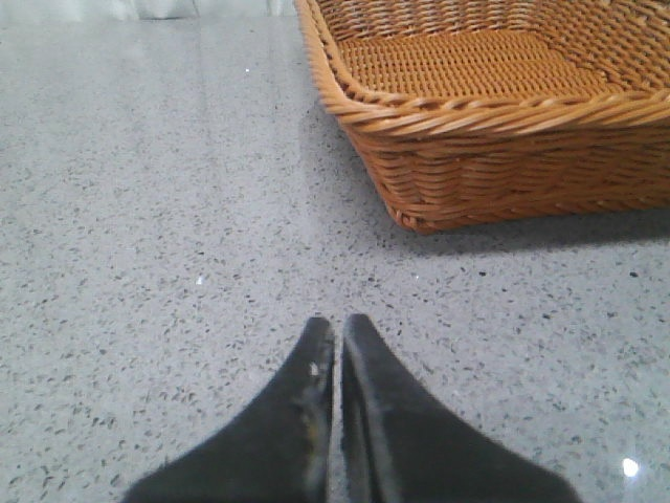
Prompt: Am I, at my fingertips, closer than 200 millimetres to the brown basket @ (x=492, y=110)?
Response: yes

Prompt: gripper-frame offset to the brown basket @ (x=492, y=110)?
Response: 53 millimetres right, 49 millimetres up, 75 millimetres forward

